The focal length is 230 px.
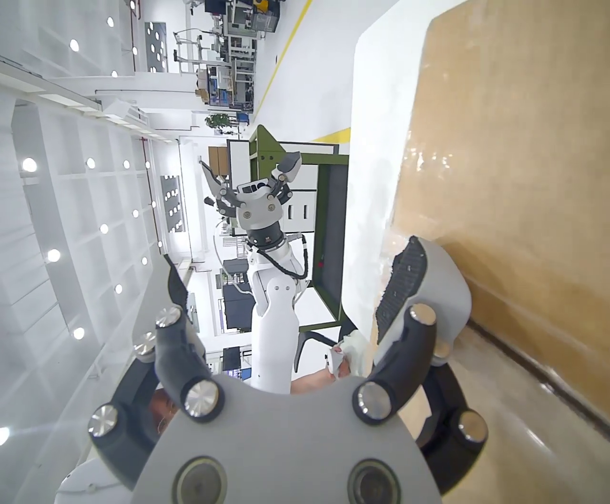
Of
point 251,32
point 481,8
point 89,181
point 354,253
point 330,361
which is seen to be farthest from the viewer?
point 89,181

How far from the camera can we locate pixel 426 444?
0.063 meters

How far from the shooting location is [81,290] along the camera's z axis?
395.1 centimetres

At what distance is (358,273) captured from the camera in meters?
0.504

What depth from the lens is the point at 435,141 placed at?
95mm

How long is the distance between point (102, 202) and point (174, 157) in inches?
80.73

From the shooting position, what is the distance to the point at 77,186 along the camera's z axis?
13.102 ft

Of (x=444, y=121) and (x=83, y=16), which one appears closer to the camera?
(x=444, y=121)

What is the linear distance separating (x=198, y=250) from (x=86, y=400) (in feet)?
12.392

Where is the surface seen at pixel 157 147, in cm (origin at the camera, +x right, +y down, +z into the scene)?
(-365.5, -242.3, 576.9)

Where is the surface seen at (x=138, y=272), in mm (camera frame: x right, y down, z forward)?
(-4001, 792, 5585)

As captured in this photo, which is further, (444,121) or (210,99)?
(210,99)

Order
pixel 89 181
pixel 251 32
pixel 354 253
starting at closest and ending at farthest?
1. pixel 354 253
2. pixel 251 32
3. pixel 89 181

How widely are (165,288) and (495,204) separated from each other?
0.131m

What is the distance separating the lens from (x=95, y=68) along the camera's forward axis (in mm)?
4003

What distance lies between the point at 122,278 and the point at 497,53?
21.283 ft

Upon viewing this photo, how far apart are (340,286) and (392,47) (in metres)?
0.838

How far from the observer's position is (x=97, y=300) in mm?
4291

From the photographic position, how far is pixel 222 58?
4165 millimetres

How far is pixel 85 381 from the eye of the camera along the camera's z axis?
3.665m

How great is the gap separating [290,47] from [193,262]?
5.421 m

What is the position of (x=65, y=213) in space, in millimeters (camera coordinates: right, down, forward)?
(-4058, -470, 3726)
